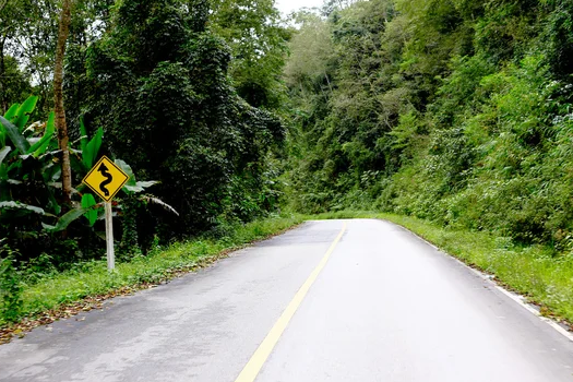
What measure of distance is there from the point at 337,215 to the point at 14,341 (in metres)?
38.1

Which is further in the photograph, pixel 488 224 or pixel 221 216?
pixel 221 216

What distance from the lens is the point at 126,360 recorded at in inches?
174

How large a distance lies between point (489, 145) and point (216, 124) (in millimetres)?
9835

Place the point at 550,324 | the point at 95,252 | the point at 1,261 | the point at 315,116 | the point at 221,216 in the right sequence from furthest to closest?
the point at 315,116, the point at 221,216, the point at 95,252, the point at 1,261, the point at 550,324

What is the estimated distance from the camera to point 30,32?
20.9 metres

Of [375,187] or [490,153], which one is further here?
[375,187]

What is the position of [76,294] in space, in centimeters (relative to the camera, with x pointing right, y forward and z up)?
(-328, 741, -162)

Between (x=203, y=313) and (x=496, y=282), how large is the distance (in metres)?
5.17

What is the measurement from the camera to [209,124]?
50.6 feet

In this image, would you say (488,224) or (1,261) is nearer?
(1,261)

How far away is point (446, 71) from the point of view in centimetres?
3228

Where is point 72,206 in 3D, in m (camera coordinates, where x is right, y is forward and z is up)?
(-5.43, 12.03, -0.40)

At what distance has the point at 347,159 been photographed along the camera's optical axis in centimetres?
4882

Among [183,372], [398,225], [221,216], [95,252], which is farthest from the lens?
[398,225]

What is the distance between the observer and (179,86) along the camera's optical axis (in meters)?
14.1

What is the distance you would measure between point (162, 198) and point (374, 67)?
32.4m

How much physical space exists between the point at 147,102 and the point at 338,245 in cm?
724

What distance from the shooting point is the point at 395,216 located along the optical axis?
101 ft

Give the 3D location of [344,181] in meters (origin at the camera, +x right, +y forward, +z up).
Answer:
(5.93, 48.15, 0.95)

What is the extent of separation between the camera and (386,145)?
39548 millimetres

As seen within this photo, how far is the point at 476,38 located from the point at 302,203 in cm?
3209

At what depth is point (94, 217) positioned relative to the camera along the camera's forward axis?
12.1 meters
